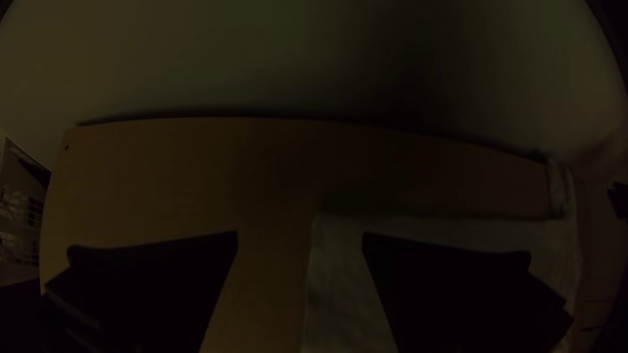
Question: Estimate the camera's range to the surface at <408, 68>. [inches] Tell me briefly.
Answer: 5.9 inches or so.

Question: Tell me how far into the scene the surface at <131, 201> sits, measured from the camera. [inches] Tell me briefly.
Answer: Estimated at 5.8 inches.

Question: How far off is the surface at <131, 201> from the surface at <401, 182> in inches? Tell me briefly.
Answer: About 8.8 inches, straight-line.

